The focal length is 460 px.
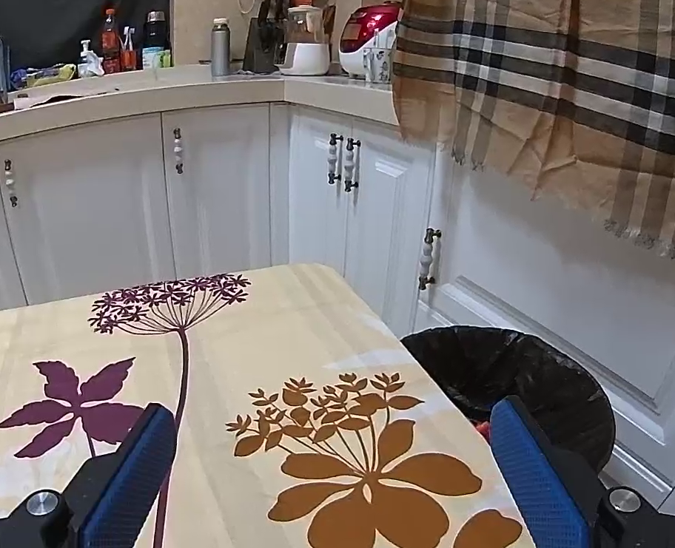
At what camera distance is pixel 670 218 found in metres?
0.386

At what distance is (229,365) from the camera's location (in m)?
0.357

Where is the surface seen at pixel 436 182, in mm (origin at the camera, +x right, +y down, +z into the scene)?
(172, -161, 770)

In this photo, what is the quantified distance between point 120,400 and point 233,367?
0.315ft

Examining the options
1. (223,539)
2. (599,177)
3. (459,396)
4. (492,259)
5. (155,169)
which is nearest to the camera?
(223,539)

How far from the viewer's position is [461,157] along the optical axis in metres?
0.629

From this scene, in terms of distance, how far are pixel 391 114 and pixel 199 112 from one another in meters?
0.546

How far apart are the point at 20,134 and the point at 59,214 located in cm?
23.5

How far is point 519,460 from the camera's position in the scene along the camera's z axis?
0.094 meters

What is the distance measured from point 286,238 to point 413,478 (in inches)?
45.38

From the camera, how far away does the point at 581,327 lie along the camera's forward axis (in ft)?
1.859

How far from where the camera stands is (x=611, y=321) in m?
0.520

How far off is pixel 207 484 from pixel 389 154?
2.424 feet

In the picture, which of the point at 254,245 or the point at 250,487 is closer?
the point at 250,487

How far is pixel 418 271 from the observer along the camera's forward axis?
2.836 feet

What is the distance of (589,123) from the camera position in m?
0.441

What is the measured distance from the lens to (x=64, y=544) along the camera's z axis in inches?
2.36

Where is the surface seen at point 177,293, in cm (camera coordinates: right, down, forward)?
(-16.6, 2.0, 45.0)

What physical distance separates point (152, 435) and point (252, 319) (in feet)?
1.054

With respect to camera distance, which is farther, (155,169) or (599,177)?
(155,169)

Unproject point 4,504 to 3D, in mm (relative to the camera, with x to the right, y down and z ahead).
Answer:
(-213, 146, 204)

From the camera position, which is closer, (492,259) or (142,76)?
(492,259)

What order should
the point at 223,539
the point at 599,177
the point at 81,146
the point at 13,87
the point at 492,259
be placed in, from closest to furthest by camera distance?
the point at 223,539, the point at 599,177, the point at 492,259, the point at 81,146, the point at 13,87
